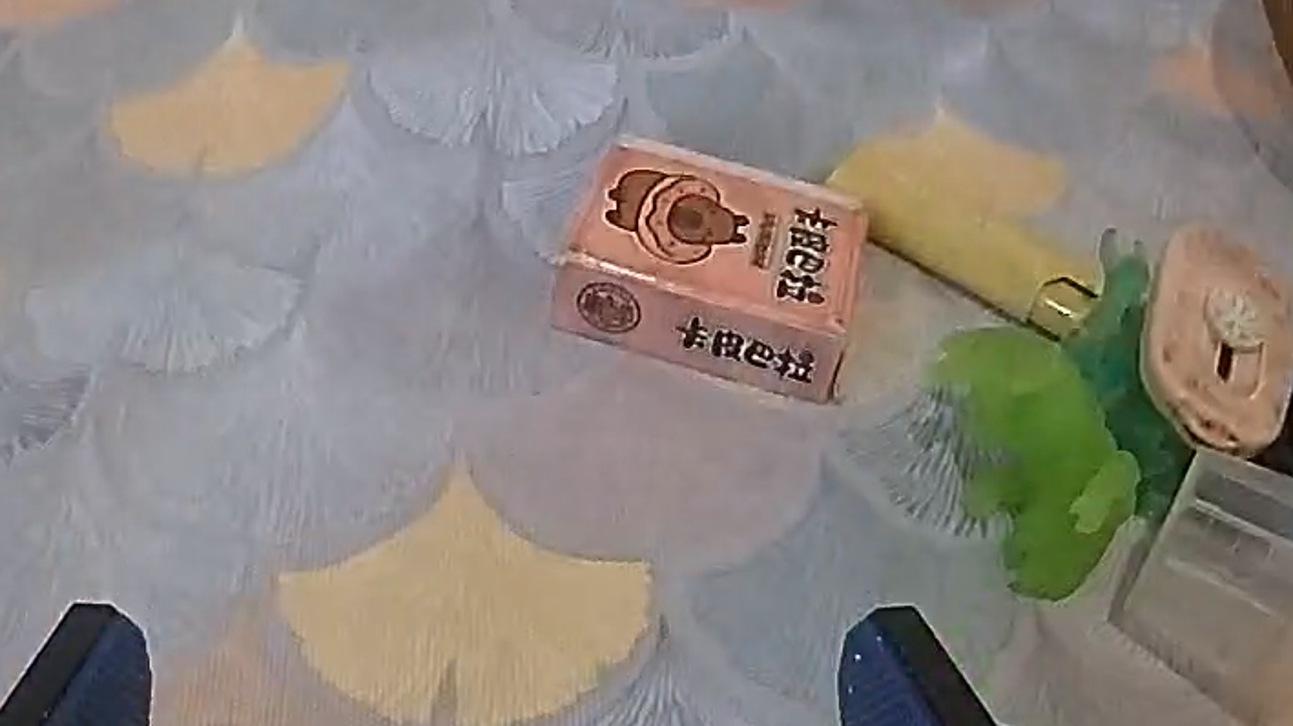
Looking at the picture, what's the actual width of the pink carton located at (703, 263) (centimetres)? I'd estimate 5.4 centimetres.
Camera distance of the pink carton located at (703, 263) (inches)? Close to 8.0 inches.
